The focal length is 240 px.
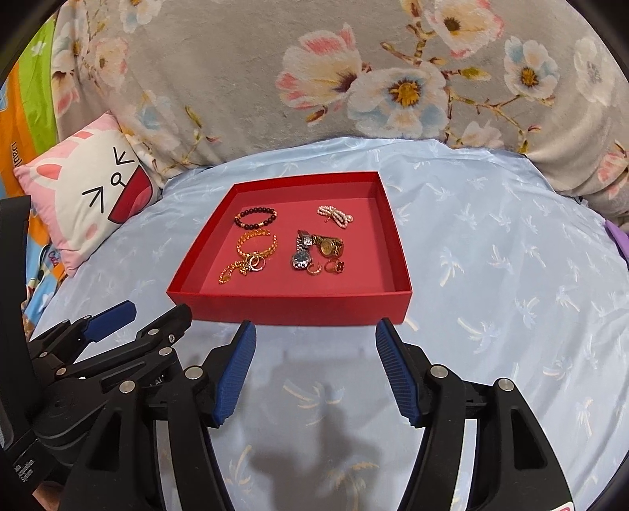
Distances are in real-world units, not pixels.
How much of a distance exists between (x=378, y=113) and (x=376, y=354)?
0.473 metres

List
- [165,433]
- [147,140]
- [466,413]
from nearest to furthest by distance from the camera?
[466,413] < [165,433] < [147,140]

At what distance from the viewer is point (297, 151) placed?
1.645 feet

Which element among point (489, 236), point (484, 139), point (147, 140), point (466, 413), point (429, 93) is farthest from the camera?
point (147, 140)

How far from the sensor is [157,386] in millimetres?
67

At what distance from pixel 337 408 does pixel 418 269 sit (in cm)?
17.8

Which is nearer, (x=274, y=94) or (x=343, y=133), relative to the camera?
(x=274, y=94)

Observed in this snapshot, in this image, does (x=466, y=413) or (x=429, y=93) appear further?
(x=429, y=93)

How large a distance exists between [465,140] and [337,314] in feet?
1.736

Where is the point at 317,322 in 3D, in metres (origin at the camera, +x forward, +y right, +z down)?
(0.227, 0.001, 0.055)

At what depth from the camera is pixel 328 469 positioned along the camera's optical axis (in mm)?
136

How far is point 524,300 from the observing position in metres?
0.211

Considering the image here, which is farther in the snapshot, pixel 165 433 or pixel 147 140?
pixel 147 140

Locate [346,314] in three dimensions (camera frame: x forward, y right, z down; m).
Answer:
(0.215, 0.027, 0.045)

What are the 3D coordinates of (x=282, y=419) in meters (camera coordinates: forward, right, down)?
(0.171, -0.028, 0.128)

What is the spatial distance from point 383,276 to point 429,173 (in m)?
0.252

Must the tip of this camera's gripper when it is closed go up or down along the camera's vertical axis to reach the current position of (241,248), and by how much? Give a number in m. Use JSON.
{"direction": "up", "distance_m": 0.059}

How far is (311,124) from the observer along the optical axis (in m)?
0.478

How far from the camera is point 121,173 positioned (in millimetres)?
445

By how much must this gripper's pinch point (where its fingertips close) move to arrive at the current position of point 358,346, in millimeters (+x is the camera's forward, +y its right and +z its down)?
(84, 38, 39)

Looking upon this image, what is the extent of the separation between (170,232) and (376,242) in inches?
14.55

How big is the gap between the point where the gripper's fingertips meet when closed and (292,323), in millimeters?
109

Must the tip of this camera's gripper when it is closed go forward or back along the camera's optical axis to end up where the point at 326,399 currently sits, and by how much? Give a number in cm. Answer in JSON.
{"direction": "forward", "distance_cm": 5.1}

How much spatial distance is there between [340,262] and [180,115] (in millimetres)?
530

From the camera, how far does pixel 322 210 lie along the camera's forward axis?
362 millimetres

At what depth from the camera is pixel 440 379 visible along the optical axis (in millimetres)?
70

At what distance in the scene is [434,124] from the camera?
1.415 feet
